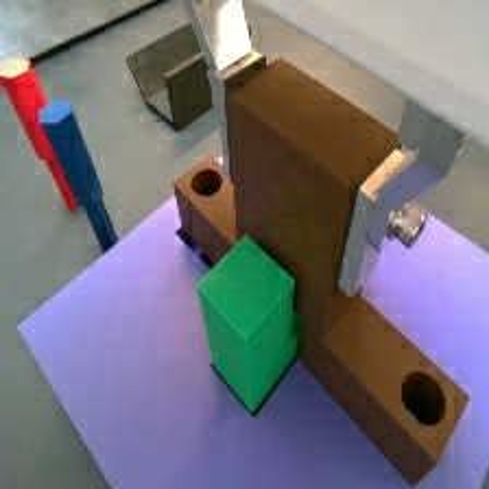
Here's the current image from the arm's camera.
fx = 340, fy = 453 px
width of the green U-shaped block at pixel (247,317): 2.4 in
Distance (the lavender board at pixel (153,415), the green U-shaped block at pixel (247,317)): 2.9 in
